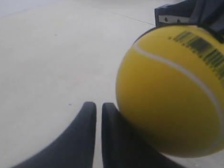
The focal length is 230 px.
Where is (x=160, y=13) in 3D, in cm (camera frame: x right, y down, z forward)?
(5.6, -8.1, 26.7)

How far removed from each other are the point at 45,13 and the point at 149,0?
47.0 cm

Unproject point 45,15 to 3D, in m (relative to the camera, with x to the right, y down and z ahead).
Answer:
(-0.196, -0.200, 0.668)

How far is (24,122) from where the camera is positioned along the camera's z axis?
333mm

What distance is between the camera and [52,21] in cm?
63.9

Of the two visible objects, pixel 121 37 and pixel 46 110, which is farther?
pixel 121 37

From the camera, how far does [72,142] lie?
0.078m

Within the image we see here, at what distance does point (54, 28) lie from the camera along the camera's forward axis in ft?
1.985

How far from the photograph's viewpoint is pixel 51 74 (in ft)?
1.423

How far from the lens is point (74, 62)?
0.480m

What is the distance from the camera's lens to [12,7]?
62.4 centimetres

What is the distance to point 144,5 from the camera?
0.902m

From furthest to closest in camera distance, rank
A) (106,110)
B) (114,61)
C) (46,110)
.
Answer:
(114,61) → (46,110) → (106,110)

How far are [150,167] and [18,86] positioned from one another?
37.1cm

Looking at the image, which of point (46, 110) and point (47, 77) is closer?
point (46, 110)

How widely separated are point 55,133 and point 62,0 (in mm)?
602

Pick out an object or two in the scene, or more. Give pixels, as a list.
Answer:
- ball (184, 90)
